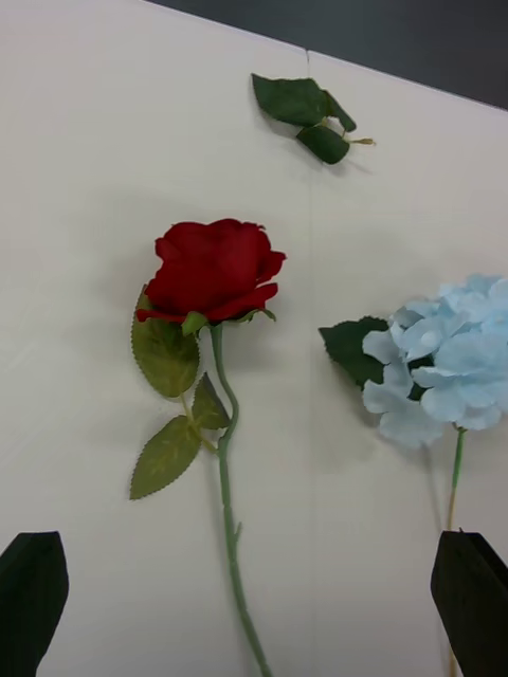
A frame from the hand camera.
As seen in the photo, which lies farther from the camera: the point at [318, 646] or the red rose located at [213, 270]? Answer: The point at [318, 646] is further away.
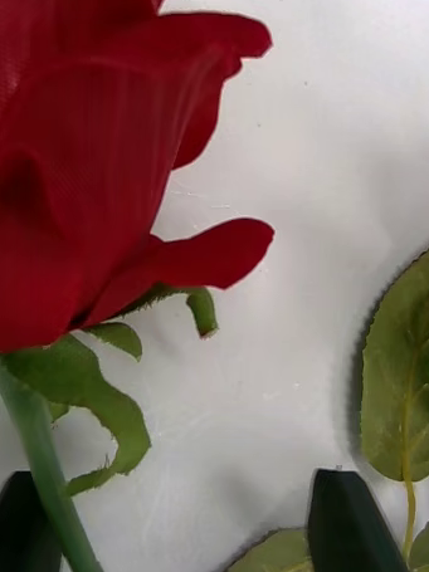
As seen in the photo, which lies farther from the camera: the point at [256, 191] or the point at [400, 250]? Answer: The point at [400, 250] is further away.
